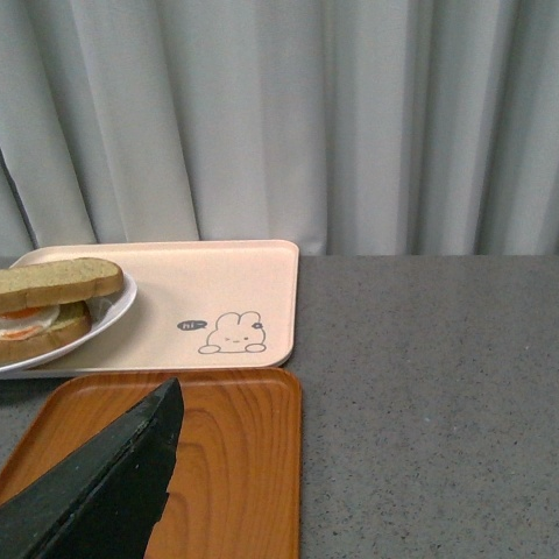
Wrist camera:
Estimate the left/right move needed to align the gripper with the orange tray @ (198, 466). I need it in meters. It's 0.106 meters left.
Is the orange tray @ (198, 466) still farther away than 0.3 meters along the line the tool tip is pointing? No.
